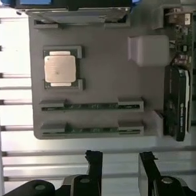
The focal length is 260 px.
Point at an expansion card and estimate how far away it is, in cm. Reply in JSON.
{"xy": [177, 100], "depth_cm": 31.2}
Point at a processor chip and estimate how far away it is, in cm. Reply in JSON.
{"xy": [61, 68], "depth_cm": 35.9}
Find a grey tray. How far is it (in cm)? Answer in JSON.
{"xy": [109, 75], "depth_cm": 37.5}
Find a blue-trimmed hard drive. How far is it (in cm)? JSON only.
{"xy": [71, 2], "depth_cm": 22.0}
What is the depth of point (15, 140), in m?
0.388
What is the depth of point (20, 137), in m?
0.387
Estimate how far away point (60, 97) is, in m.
0.374
